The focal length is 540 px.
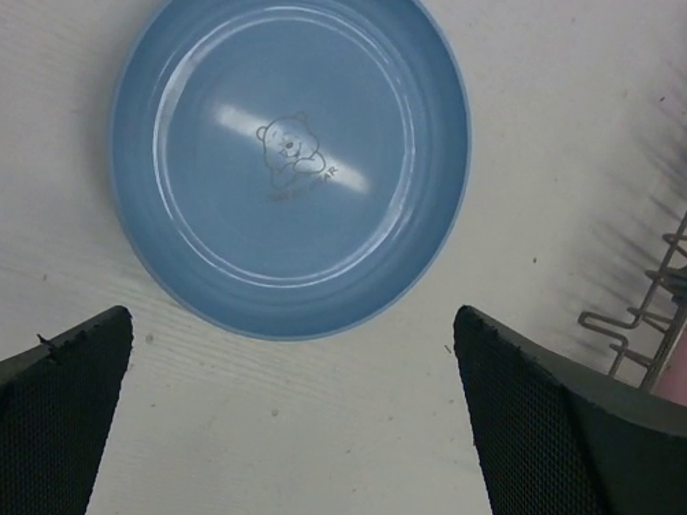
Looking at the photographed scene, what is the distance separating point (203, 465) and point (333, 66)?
242mm

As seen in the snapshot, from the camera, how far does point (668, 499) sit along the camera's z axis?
6.5 cm

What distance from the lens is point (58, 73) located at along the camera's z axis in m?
0.24

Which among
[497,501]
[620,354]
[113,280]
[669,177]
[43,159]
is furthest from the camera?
[669,177]

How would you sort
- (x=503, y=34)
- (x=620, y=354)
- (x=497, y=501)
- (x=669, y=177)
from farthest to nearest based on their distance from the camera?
(x=669, y=177) > (x=620, y=354) > (x=503, y=34) > (x=497, y=501)

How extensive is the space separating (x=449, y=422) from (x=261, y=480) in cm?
14.2

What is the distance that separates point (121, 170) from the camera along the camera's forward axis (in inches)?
9.53

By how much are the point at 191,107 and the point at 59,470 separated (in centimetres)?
20.1

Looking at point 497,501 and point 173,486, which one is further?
point 173,486

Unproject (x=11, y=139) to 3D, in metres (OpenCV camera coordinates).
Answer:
(-0.151, -0.054, 0.234)

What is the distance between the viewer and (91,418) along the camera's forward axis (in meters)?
0.12

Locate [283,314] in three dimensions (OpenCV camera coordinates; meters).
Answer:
(-0.034, 0.032, 0.296)

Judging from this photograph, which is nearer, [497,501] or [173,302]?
[497,501]

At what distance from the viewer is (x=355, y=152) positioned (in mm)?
306

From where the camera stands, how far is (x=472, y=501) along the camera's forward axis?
42.0 cm

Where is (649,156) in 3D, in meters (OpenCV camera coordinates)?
(0.233, -0.077, 0.417)

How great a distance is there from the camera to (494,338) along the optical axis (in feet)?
0.39

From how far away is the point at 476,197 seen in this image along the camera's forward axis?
0.35 m

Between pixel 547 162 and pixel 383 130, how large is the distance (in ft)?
0.44

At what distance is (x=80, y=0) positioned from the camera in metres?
0.23

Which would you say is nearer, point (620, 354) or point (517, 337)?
point (517, 337)

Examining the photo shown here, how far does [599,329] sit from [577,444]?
371 millimetres

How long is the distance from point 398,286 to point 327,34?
0.479ft
